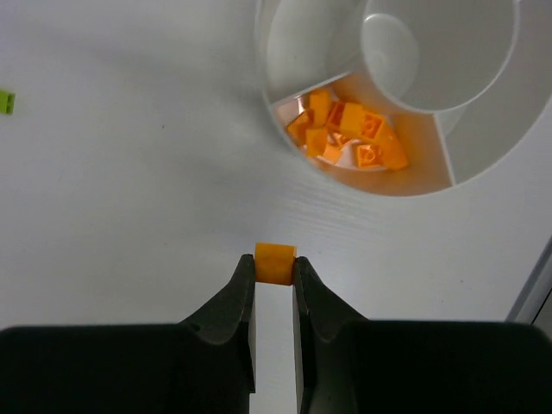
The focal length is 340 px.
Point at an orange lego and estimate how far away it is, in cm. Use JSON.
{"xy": [274, 261], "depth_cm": 13.3}
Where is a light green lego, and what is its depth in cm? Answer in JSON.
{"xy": [7, 103], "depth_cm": 24.2}
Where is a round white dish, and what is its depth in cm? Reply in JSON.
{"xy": [492, 129], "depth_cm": 18.0}
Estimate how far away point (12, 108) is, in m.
0.247
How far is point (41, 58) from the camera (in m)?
0.238
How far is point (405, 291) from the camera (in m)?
0.301
